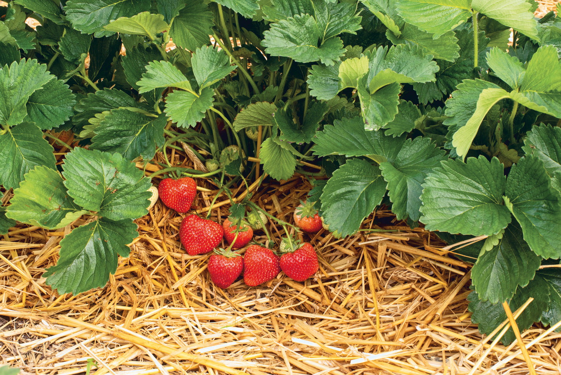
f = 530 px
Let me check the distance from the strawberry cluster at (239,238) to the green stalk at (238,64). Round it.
16 cm.
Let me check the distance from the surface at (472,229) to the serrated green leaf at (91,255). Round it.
28 cm.
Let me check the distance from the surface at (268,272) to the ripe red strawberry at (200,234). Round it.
7 cm.
